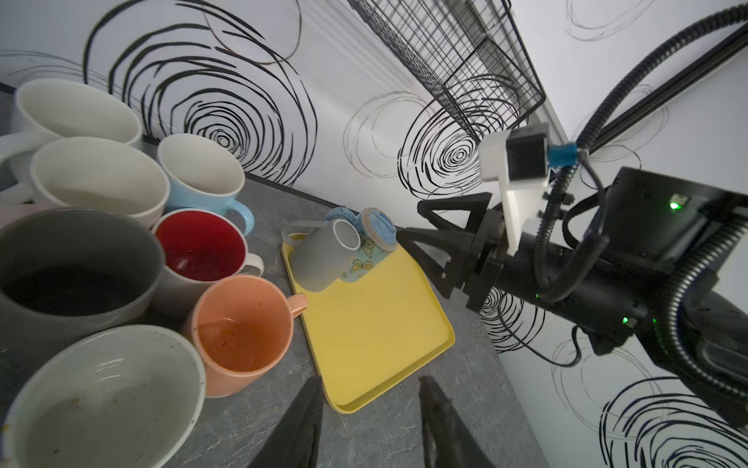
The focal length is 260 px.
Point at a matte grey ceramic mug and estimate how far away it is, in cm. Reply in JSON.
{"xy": [319, 259], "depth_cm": 38.1}
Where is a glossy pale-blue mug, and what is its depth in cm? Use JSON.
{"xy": [364, 259], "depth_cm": 44.0}
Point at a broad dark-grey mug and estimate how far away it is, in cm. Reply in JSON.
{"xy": [68, 259], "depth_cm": 19.7}
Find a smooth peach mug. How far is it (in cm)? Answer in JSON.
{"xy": [243, 323], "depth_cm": 30.9}
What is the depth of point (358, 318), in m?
0.46
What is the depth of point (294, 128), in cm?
47.2
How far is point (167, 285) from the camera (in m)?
0.24
